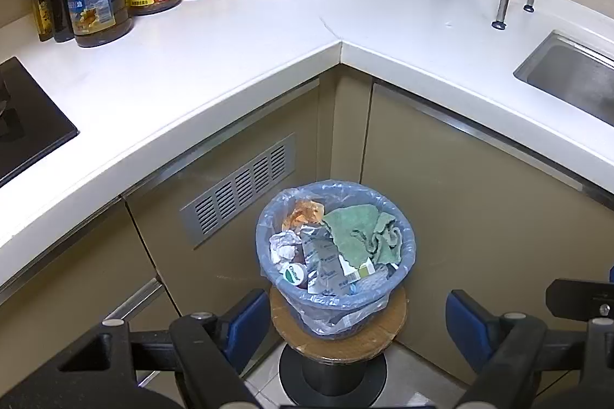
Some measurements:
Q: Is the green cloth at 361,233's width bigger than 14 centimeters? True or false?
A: false
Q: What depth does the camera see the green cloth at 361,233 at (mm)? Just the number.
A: 645
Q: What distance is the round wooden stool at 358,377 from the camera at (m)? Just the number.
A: 0.983
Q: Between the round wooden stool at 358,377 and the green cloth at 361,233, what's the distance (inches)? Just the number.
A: 20.8
